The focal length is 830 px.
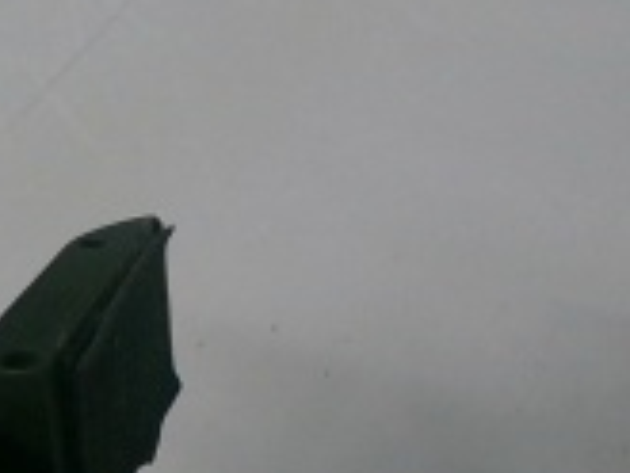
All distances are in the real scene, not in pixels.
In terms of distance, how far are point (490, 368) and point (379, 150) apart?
0.199 ft

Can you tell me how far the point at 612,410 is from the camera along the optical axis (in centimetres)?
12.8

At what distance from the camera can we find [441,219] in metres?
0.163

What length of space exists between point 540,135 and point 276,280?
0.208 ft

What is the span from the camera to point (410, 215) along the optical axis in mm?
165

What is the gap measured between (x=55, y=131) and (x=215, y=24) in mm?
53

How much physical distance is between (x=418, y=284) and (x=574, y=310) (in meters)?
0.029

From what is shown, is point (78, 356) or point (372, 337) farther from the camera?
point (372, 337)

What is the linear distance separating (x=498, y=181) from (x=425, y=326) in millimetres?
38

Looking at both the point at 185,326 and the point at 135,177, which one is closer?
the point at 185,326

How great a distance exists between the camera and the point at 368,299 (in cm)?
15.3

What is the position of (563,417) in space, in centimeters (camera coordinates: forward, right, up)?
(12.9, 3.9, -2.9)

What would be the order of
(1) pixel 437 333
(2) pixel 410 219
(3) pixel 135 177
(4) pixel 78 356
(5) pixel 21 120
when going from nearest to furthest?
(4) pixel 78 356
(1) pixel 437 333
(2) pixel 410 219
(3) pixel 135 177
(5) pixel 21 120

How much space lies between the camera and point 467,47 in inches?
7.85

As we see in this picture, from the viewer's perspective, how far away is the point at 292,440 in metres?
0.137

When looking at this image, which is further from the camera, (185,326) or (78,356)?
(185,326)

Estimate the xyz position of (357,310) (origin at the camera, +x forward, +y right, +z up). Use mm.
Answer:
(152, 8, -14)

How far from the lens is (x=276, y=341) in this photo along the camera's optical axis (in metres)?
0.152

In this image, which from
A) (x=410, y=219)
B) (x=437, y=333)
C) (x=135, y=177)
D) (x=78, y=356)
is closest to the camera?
(x=78, y=356)

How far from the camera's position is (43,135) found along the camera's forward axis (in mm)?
212

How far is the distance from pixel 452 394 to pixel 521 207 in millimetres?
44

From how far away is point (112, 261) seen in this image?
88 mm

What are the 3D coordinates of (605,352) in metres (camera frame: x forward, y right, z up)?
(0.135, 0.048, -0.019)
